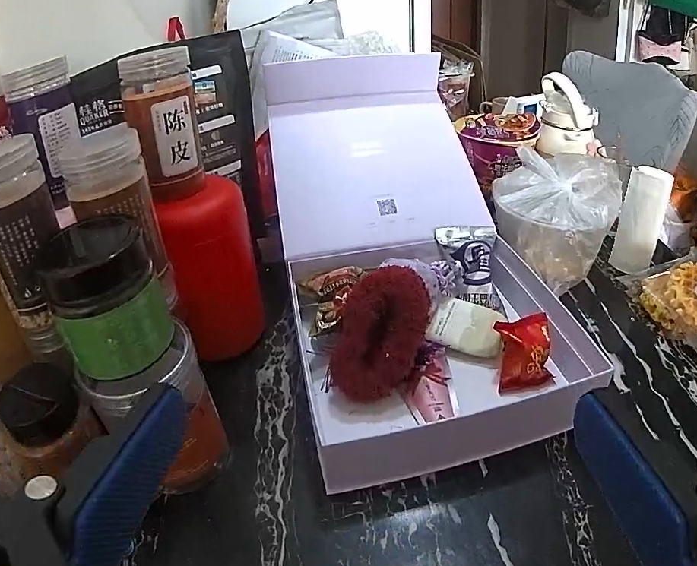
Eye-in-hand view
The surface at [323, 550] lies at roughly 10.7 inches from the camera.
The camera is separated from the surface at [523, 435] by 12.5 inches.
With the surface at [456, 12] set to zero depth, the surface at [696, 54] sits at -76.2 inches.
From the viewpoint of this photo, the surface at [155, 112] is 12.3 inches away.
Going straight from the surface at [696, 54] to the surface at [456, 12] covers 95.5 inches.
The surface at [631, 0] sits 57.9 inches from the camera.
